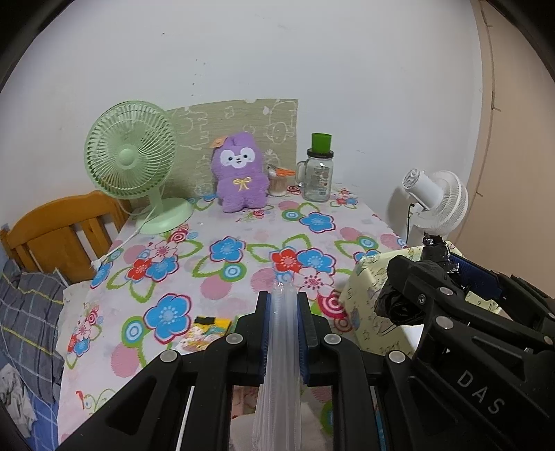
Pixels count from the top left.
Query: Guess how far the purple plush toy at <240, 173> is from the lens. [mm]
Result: 505 mm, roughly.
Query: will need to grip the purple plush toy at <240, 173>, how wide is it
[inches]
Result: roughly 5.3 in
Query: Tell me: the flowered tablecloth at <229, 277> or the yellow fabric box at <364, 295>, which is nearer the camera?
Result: the yellow fabric box
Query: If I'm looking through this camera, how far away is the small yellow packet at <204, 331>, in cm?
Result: That's 24.1 cm.
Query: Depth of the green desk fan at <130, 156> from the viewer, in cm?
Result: Approximately 30.9 cm.
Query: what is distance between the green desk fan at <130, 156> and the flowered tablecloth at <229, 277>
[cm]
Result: It's about 30.3 cm.
